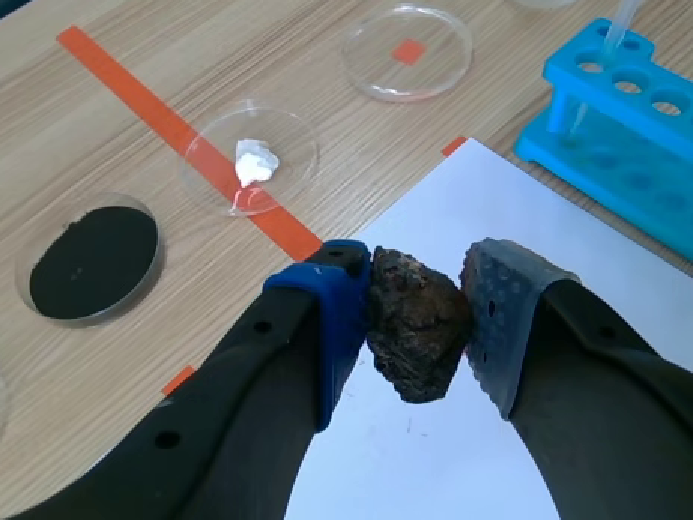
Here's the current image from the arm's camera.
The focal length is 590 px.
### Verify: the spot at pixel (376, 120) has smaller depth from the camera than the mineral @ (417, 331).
Nope

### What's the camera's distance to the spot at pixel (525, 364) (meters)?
0.120

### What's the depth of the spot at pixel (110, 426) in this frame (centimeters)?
31.0

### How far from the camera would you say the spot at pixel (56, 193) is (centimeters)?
39.9

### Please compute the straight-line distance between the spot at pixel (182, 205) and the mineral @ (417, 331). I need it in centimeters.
27.3

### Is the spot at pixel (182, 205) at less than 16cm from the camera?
Nope

